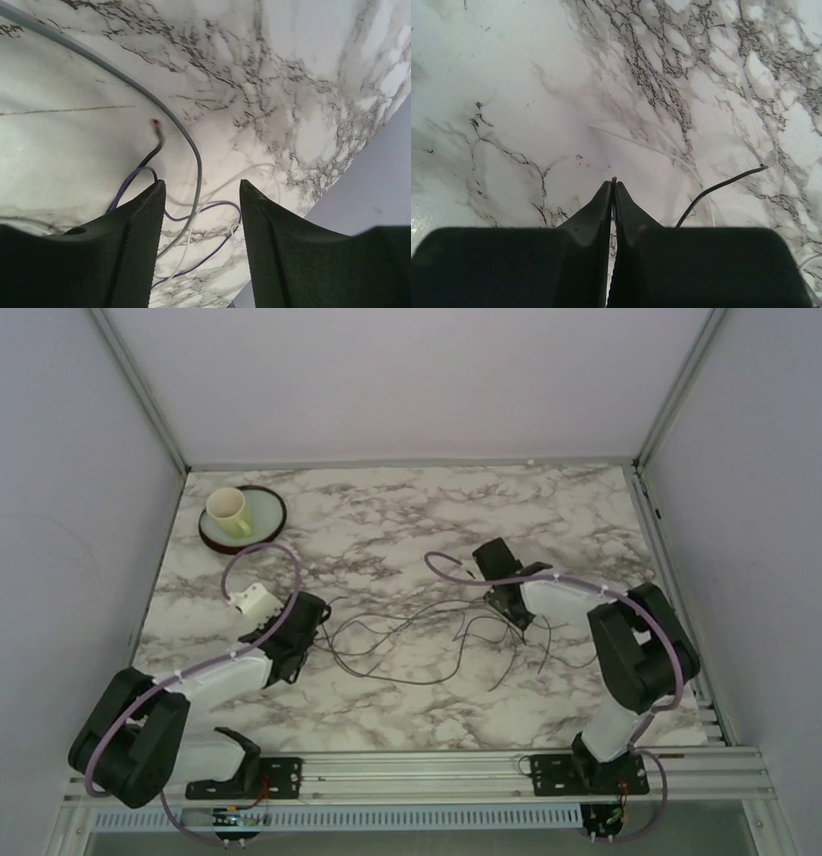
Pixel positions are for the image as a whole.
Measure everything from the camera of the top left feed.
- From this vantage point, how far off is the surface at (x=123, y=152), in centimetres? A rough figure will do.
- 13 centimetres
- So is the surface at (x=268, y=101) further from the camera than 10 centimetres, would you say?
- yes
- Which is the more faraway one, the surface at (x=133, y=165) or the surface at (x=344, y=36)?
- the surface at (x=344, y=36)
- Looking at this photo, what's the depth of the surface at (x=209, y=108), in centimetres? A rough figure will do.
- 15 centimetres
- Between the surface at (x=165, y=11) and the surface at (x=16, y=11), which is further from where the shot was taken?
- the surface at (x=165, y=11)
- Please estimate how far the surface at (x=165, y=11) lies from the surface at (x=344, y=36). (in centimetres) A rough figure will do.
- 14 centimetres
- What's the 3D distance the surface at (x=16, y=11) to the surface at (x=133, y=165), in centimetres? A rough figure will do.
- 8 centimetres
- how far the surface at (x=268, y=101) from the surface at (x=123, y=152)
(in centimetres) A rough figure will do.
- 10 centimetres
